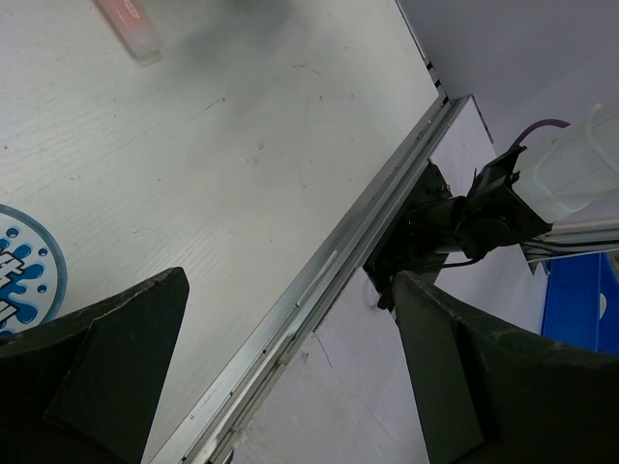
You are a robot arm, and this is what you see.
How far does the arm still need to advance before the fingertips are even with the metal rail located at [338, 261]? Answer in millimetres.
138
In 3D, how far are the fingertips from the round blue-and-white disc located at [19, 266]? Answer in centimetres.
10.9
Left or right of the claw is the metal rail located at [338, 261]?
right
